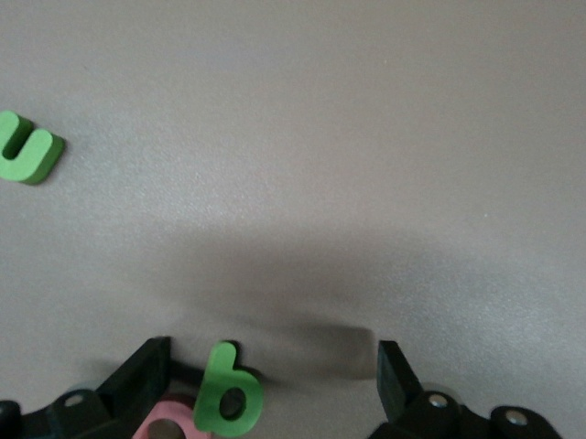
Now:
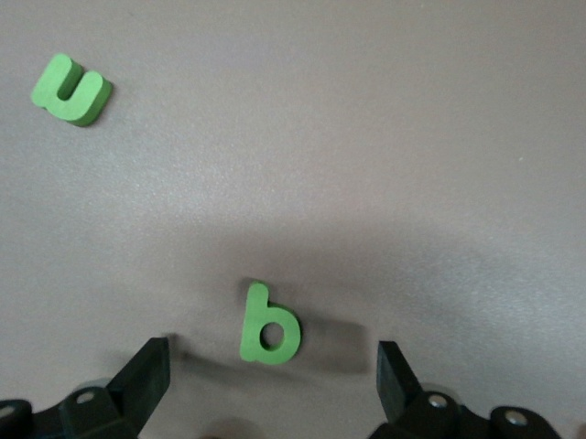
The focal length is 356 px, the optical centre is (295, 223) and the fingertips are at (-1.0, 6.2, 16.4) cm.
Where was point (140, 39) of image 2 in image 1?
[96, 93]
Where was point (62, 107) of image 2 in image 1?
[8, 167]
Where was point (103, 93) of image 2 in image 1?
[54, 151]
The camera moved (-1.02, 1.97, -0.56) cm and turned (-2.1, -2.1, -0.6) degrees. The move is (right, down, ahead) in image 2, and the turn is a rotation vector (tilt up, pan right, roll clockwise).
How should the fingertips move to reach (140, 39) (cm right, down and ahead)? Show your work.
Same point in image 1: (96, 93)
Lens distortion: small
Corrected for the turn = (96, 93) rotated by (2.1, 2.1, 0.6) degrees = (112, 79)
Shift in y = 79 − 39 = 40 px
Pixels from centre = 79 − 223 = -144 px
Depth = (focal length × move down − pixels from centre × move ahead) ÷ shift = (356 × 1.97 − (-144) × (-0.56)) ÷ 40 = (701.32 − 80.64) ÷ 40 = 620.68 ÷ 40 = 15.5 cm
Right of the camera = (x − centre x) × depth ÷ focal length = (140 − 295) × 15.5 ÷ 356 = -6.7 cm
Down from the camera = (y − centre y) × depth ÷ focal length = (39 − 223) × 15.5 ÷ 356 = -8.0 cm
From the fingertips = (right, down, depth) − fingertips = (-6.7, -8.0, 15.5) − (-1.0, 6.2, 16.4) = (-5.7, -14.2, -0.9) cm
Would closing now pinch that exact spot? no
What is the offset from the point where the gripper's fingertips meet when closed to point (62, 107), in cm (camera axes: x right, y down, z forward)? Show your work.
Same point in image 1: (8, 167)
Lens distortion: small
Corrected for the turn = (8, 167) rotated by (2.1, 2.1, 0.6) degrees = (28, 152)
Shift in y = 152 − 107 = 45 px
Pixels from centre = 152 − 223 = -71 px
Depth = (focal length × move down − pixels from centre × move ahead) ÷ shift = (356 × 1.97 − (-71) × (-0.56)) ÷ 45 = (701.32 − 39.76) ÷ 45 = 661.56 ÷ 45 = 14.7 cm
Right of the camera ≈ -9.8 cm
Down from the camera ≈ -4.9 cm
From the fingertips = (right, down, depth) − fingertips = (-9.8, -4.9, 14.7) − (-1.0, 6.2, 16.4) = (-8.8, -11.1, -1.7) cm
Would closing now pinch that exact spot? no
